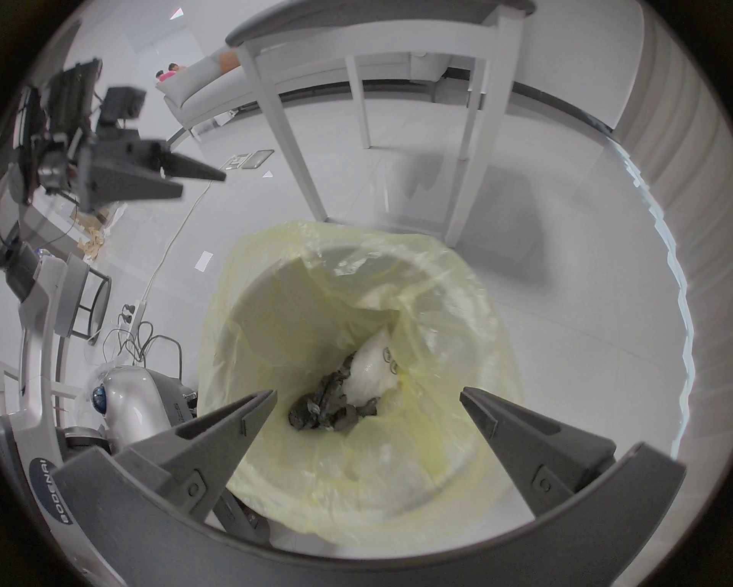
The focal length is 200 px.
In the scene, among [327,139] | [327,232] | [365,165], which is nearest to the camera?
[327,232]

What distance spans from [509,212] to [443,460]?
56.5 centimetres

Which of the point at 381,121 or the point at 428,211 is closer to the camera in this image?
the point at 428,211

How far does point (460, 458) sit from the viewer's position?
96 mm

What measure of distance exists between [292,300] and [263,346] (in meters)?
0.057

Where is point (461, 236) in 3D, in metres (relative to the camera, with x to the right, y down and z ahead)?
(0.221, -0.135, 0.422)

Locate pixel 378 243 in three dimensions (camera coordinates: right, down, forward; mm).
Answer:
(10, -42, 159)

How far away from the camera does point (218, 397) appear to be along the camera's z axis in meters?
0.132

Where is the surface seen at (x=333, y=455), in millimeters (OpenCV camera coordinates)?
(-32, 155, 157)

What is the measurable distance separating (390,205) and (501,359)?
18.29 inches

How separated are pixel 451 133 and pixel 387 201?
47.3cm

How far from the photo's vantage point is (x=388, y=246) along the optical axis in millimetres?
156

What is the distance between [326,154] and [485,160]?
0.619 metres

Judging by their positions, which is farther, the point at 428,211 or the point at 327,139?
the point at 327,139

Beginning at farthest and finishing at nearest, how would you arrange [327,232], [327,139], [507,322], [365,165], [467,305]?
[327,139] → [365,165] → [507,322] → [327,232] → [467,305]

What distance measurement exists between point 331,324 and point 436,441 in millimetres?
162

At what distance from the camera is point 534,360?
0.302m

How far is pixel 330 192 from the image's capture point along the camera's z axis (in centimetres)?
54.3

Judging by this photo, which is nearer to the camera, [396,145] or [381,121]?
[396,145]

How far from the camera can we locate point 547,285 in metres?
0.347

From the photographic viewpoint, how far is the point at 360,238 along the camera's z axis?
0.538 ft

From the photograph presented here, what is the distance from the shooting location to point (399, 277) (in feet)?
0.525

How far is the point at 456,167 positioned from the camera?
51.6cm
